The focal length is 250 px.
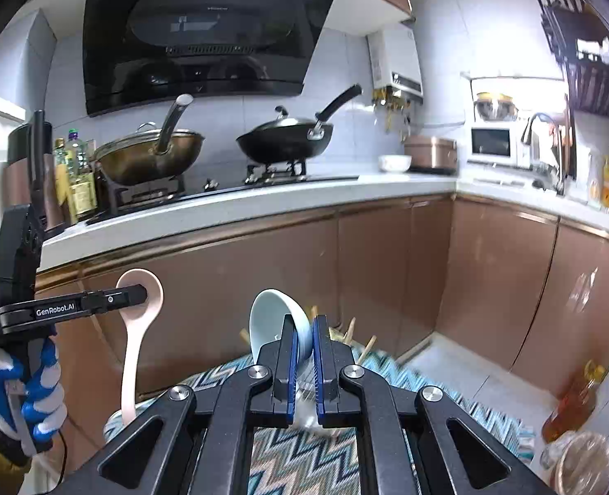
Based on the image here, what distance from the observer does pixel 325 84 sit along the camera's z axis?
1093 mm

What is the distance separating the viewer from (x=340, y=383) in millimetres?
76

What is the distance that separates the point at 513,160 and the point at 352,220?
111.3 centimetres

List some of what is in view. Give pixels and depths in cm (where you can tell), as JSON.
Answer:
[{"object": "pale blue spoon", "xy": [277, 318]}, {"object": "zigzag mat", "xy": [299, 462], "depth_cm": 27.7}, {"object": "chopsticks", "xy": [351, 331]}]

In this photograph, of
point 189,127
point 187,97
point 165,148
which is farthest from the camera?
point 189,127

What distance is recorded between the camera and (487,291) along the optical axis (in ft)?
2.66

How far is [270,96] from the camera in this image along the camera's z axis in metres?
0.97

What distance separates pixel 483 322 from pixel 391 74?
4.326ft

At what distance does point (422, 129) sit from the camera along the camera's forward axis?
1.41 metres

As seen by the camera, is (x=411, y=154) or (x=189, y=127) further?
(x=411, y=154)

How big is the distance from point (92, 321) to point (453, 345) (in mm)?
1323

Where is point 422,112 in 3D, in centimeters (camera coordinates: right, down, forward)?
(77.1, -89.8, 137.1)

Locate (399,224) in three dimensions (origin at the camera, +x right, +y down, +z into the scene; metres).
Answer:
(0.284, -0.072, 0.722)

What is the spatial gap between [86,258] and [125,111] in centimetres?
71.6

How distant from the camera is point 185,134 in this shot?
537 millimetres

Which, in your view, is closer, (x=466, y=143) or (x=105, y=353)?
(x=105, y=353)

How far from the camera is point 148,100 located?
0.69m

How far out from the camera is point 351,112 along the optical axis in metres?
1.21
